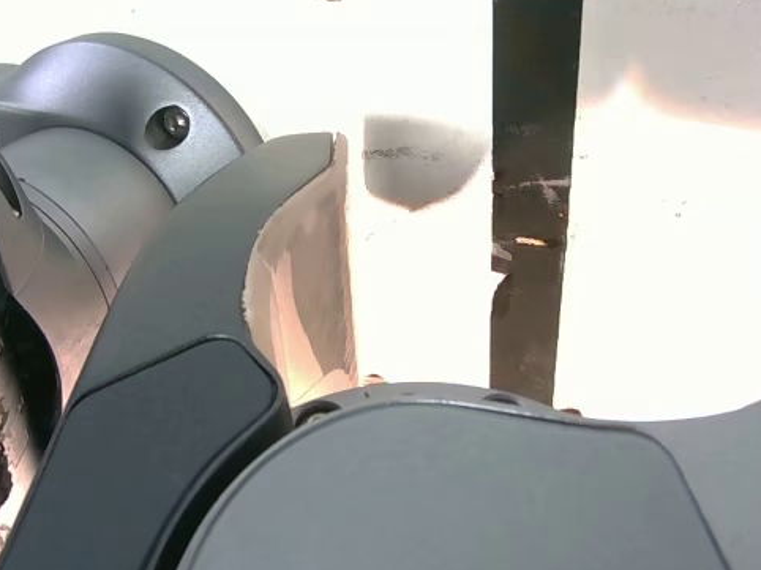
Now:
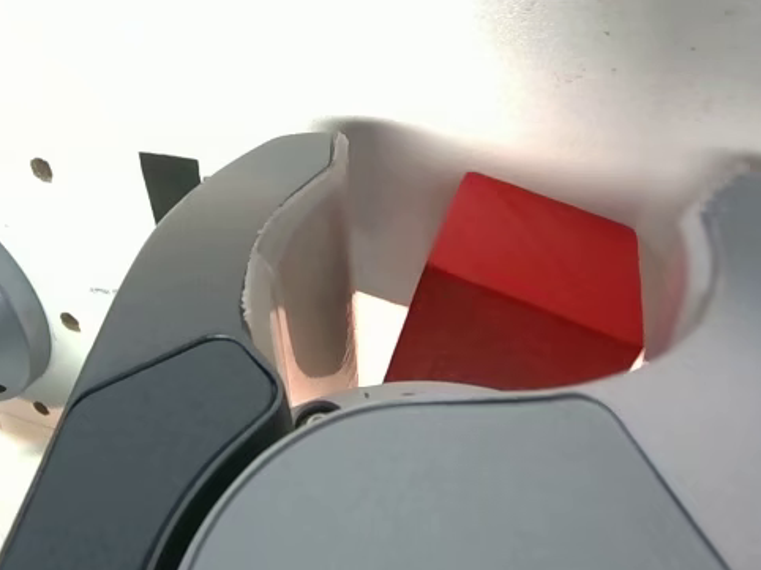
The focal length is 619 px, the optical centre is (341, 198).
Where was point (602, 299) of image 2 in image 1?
out of view
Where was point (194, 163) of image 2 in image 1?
out of view
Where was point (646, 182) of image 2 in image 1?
out of view
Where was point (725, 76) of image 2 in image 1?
out of view
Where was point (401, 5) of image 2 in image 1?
out of view
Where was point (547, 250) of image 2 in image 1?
out of view
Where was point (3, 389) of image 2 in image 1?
hidden
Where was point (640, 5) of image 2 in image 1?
out of view
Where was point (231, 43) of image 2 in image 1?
out of view
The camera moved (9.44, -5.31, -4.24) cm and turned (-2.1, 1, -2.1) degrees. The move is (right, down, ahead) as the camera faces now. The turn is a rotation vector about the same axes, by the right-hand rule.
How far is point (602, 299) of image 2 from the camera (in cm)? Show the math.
Match in image 1: out of view, so can't triangulate
Depth ≈ 11.6 cm
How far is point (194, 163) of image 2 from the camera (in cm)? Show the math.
Match in image 1: out of view, so can't triangulate
Depth ≈ 17.7 cm
